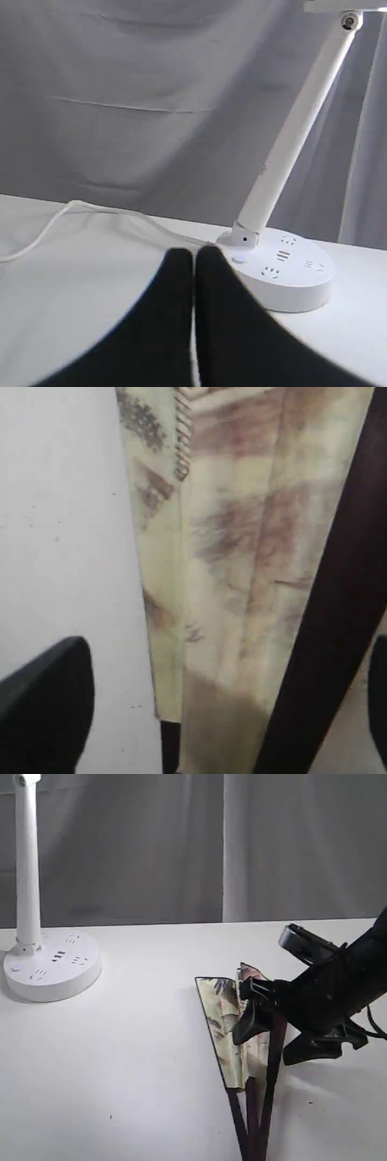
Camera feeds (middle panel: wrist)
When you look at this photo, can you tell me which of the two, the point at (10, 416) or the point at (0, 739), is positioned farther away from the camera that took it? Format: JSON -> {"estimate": "point at (10, 416)"}
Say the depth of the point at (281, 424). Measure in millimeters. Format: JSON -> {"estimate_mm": 109}
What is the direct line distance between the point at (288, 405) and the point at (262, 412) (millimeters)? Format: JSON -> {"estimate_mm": 6}
